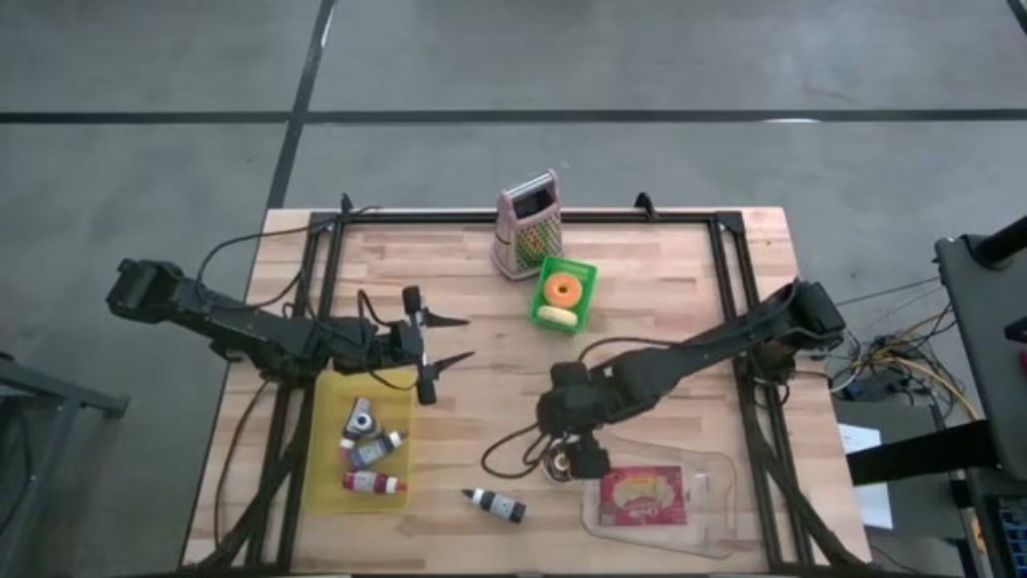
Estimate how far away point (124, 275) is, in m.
0.71
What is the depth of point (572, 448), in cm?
81.0
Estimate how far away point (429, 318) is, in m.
0.80
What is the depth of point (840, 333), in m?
0.65
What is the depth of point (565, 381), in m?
0.83
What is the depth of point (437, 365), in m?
0.80
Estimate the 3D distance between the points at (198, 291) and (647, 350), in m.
0.62
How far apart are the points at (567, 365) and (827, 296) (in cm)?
38.7
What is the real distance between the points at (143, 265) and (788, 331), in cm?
87.0
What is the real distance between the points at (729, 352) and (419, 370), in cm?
45.5
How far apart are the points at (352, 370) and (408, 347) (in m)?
0.11
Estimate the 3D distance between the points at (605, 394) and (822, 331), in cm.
28.8
